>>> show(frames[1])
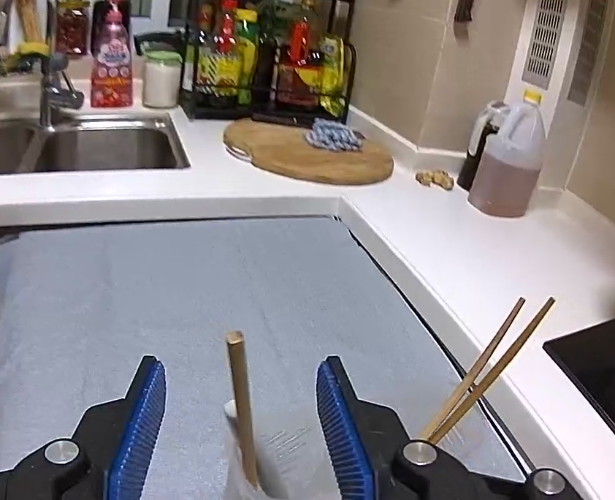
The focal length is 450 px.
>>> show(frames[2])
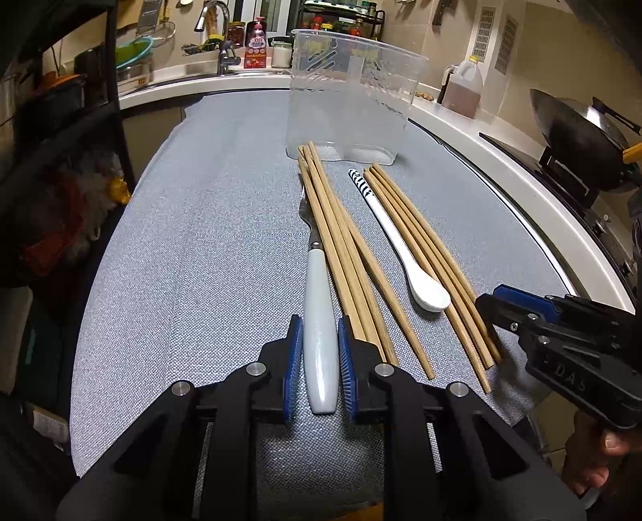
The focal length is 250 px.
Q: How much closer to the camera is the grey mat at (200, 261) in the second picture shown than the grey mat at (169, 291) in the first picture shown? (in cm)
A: 37.5 centimetres.
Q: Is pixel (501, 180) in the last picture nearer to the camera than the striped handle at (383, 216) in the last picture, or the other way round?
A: The striped handle at (383, 216) in the last picture.
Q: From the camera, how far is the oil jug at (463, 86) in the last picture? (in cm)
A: 59.0 centimetres.
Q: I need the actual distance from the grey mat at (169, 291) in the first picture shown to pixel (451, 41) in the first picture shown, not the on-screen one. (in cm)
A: 70.6 centimetres.
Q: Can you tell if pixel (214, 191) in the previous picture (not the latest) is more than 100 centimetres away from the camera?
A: No.
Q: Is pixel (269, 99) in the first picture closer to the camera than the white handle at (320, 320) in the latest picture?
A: No.
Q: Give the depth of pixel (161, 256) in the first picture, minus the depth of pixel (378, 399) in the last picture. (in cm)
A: 51.6 centimetres.
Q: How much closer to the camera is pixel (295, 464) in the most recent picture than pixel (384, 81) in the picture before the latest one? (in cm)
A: 90.0 centimetres.
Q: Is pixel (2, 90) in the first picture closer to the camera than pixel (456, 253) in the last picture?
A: No.
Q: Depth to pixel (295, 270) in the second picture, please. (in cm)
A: 15.9 centimetres.
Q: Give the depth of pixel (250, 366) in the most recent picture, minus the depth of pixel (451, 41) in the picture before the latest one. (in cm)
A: -71.6 centimetres.
